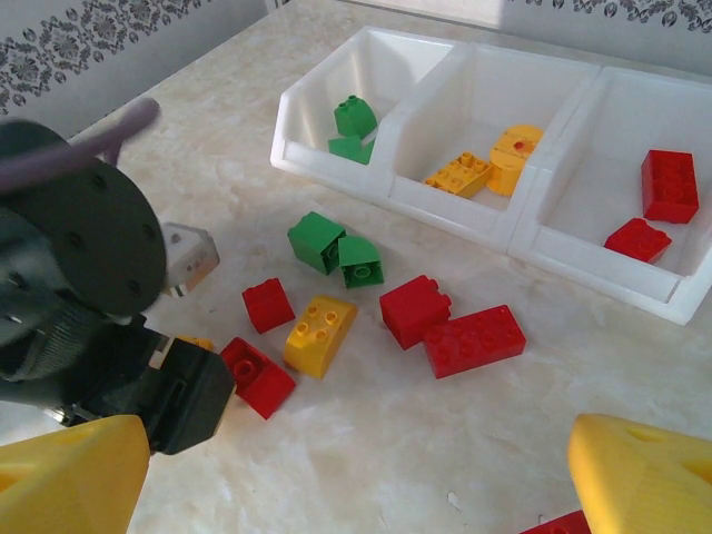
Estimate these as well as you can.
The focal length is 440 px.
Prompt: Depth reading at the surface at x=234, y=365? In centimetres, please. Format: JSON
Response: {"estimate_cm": 31.0}

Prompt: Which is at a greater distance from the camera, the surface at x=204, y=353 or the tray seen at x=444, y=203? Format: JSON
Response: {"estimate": "tray seen at x=444, y=203"}

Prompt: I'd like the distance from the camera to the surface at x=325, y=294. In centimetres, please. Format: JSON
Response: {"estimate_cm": 36.1}

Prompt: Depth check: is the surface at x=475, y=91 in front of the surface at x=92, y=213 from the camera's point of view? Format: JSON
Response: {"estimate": false}

